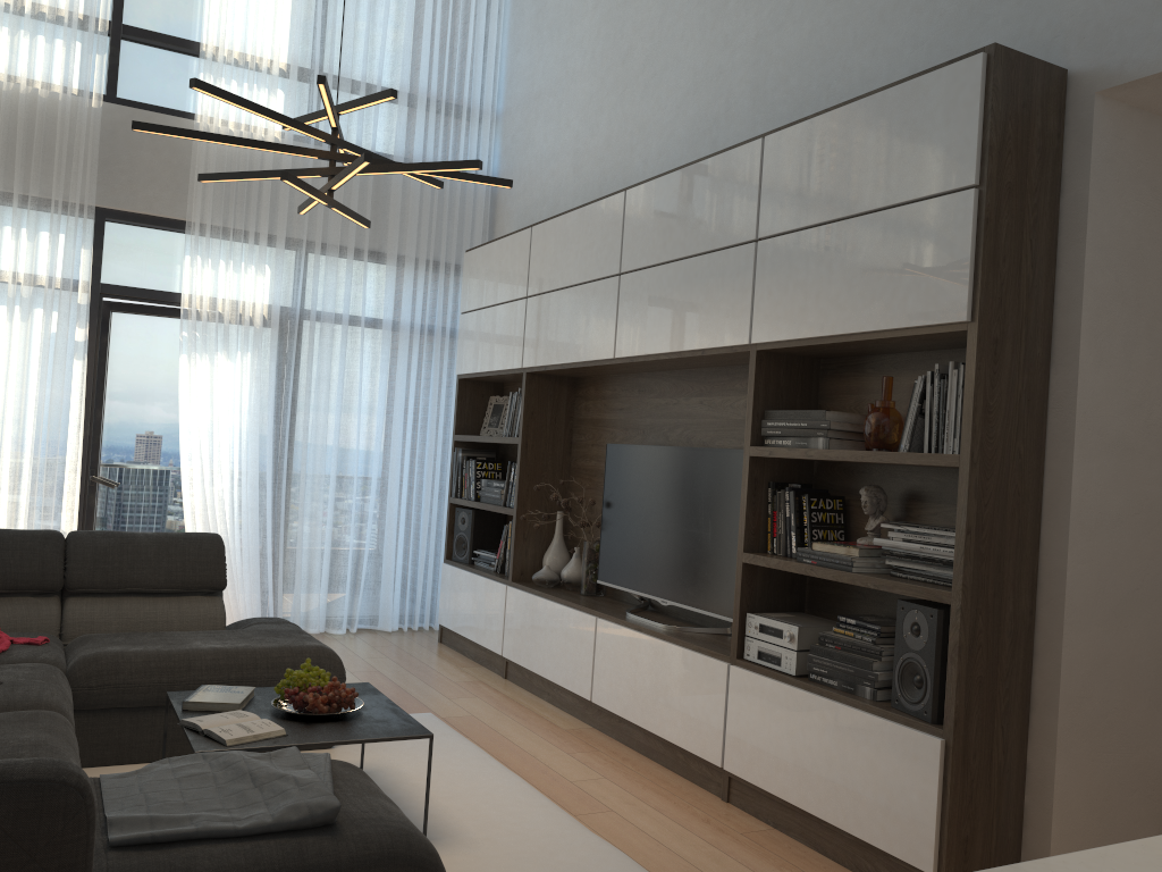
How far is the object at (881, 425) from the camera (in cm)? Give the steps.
Edge pixels: (882, 399), (882, 450)
Actual span ≈ 17.0 cm
Span in the image = 450 - 399 = 51 px
Focal length ≈ 1010 px
Depth = focal length × actual span / span in the image = 1010 × 17.0 / 51 = 336.7 cm
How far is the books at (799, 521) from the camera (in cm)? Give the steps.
Edge pixels: (793, 484), (793, 557)
Actual span ≈ 26.6 cm
Span in the image = 557 - 484 = 73 px
Depth = focal length × actual span / span in the image = 1010 × 26.6 / 73 = 368.0 cm
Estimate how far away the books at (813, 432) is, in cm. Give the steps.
Edge pixels: (761, 428), (864, 431)
Actual span ≈ 37.4 cm
Span in the image = √((864 - 761)² + (431 - 428)²) = 103 px
Depth = focal length × actual span / span in the image = 1010 × 37.4 / 103 = 366.7 cm
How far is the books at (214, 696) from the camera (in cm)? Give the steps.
Edge pixels: (184, 699), (250, 699)
Actual span ≈ 21.7 cm
Span in the image = 250 - 184 = 66 px
Depth = focal length × actual span / span in the image = 1010 × 21.7 / 66 = 332.1 cm
